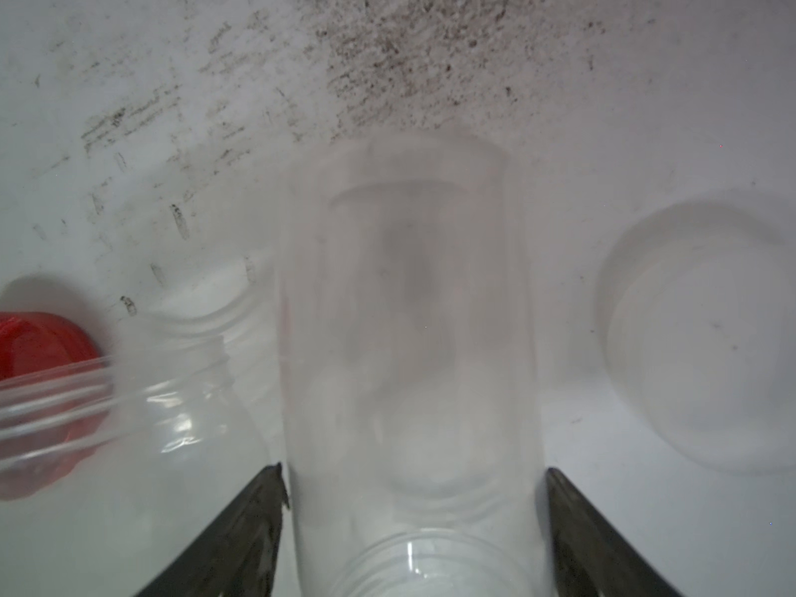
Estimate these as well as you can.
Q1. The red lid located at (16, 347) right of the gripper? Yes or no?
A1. no

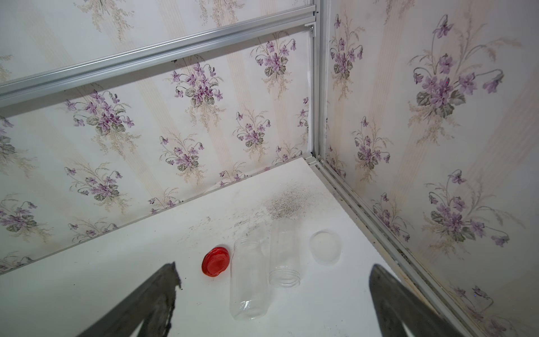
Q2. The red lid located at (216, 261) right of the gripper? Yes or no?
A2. no

